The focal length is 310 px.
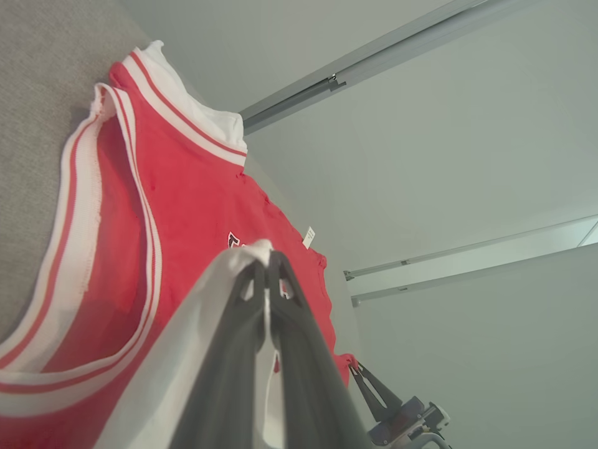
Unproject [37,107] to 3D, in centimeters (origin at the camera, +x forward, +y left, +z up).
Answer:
(15.9, 14.7, 6.7)

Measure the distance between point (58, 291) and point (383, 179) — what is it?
88.2cm

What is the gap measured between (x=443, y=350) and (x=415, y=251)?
1.322 ft

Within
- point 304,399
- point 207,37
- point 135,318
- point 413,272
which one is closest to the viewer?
point 304,399

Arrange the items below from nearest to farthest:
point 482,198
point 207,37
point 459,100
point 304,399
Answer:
point 304,399, point 207,37, point 459,100, point 482,198

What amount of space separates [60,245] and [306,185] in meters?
0.785

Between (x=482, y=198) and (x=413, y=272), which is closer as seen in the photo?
(x=482, y=198)

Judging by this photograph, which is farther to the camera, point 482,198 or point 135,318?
point 482,198

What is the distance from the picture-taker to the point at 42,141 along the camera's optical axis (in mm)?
155

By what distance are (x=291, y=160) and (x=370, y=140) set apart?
203 millimetres

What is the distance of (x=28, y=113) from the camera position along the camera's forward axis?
15.3 cm

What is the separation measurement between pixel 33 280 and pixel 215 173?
17.6cm

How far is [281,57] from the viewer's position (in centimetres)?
58.7

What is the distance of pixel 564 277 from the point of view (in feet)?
3.703

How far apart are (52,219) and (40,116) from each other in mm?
62

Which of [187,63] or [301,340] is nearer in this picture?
[301,340]

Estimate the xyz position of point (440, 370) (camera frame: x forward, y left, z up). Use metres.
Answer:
(1.169, -0.536, -0.552)

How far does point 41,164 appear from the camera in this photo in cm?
15.0

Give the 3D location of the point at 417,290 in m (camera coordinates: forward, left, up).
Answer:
(1.332, -0.500, -0.281)

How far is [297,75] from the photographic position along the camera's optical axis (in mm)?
625

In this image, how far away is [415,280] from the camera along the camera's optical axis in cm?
135.0

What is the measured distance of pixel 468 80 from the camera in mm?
684

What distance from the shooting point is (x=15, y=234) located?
128mm
